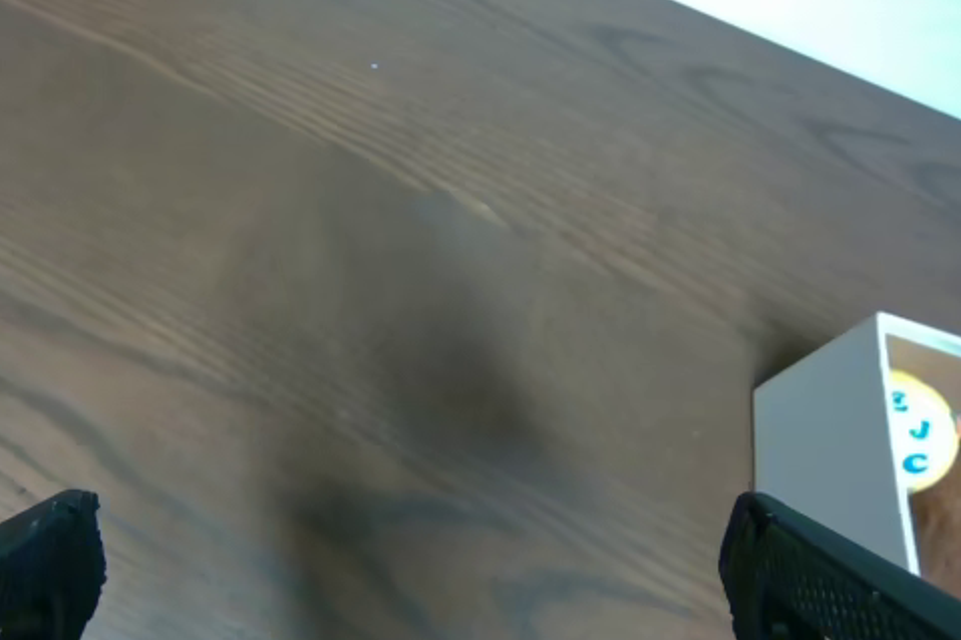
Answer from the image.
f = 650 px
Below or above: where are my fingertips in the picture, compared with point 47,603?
Above.
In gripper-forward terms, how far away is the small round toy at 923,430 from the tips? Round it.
18 cm.
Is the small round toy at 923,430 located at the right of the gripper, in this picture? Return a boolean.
True
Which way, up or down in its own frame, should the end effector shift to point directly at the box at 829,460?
Down.
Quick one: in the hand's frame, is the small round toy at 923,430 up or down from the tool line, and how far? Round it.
Down by 12 cm.
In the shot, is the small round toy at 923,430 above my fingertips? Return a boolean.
True.
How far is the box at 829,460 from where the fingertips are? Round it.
31 cm.
